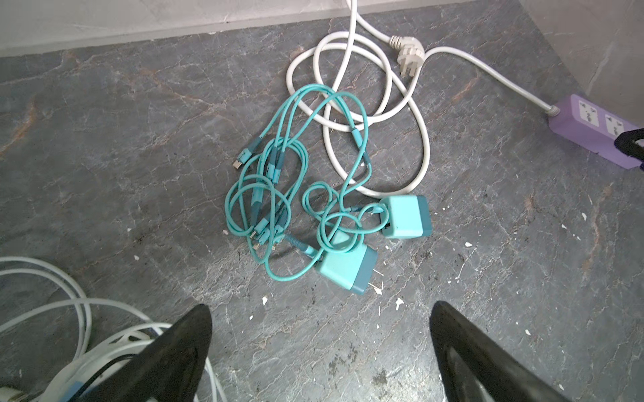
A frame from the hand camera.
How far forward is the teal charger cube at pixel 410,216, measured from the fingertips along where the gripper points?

13.2 cm.

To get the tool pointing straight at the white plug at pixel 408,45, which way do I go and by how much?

12.1 cm right, 11.5 cm up.

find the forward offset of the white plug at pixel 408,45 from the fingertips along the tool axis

29.3 cm.

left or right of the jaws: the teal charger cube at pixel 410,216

Right.

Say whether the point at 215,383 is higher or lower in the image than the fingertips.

Lower.

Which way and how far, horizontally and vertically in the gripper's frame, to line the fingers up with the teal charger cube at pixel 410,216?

9.2 cm right, 3.8 cm down.

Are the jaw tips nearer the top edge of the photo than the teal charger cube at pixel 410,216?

No.

